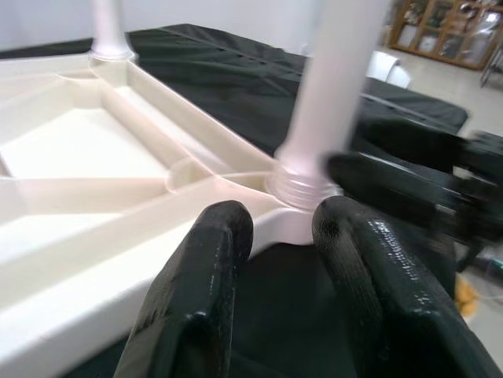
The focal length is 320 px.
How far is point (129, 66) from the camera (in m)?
0.378
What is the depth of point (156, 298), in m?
0.062
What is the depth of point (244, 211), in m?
0.096
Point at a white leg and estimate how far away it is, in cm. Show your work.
Pixel: (320, 131)
Endpoints: (300, 89), (355, 107)
Size in pixels = sqrt((355 - 300)**2 + (107 - 89)**2) = 58 px
Actual size ~ 3.7 cm
Depth = focal length * actual size / size in pixels = 320 * 3.7 / 58 = 20.4 cm
